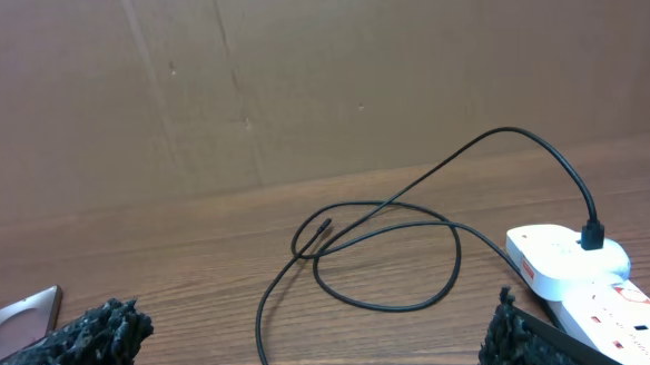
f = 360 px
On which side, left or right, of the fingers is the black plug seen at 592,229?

Right.

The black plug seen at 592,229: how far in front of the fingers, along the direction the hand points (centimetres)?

17.1 centimeters.

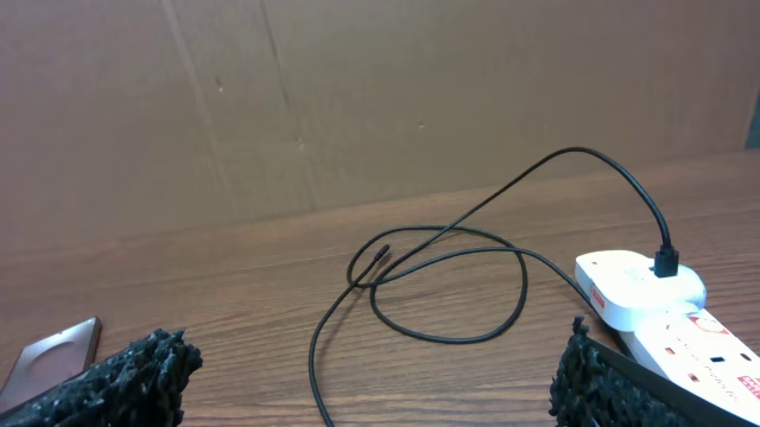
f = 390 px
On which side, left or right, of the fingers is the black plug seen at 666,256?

Right.

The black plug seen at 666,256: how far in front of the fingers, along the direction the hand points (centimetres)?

17.2 centimeters.

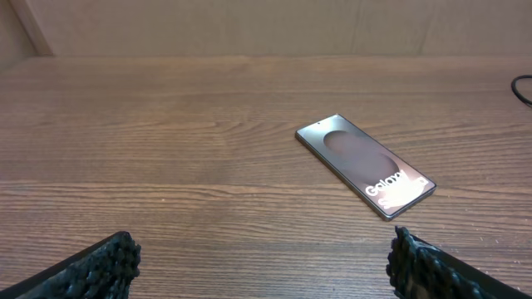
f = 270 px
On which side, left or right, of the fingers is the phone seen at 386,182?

Right.

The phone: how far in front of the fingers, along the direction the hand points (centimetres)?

18.2 centimeters.

